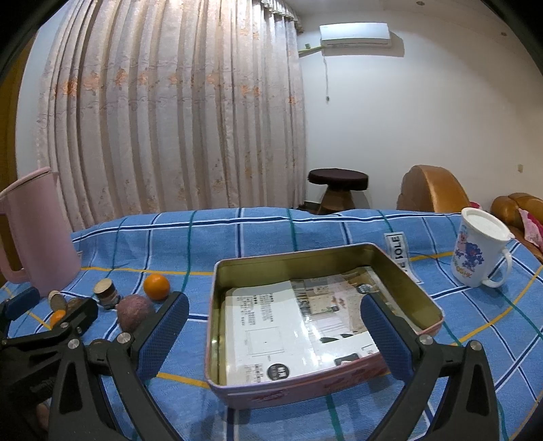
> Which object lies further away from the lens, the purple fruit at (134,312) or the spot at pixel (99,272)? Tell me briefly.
The farther one is the spot at pixel (99,272).
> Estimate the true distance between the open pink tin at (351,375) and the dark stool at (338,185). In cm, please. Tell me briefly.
They're about 188cm apart.
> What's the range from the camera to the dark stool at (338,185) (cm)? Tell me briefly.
The camera is 183cm from the dark stool at (338,185).
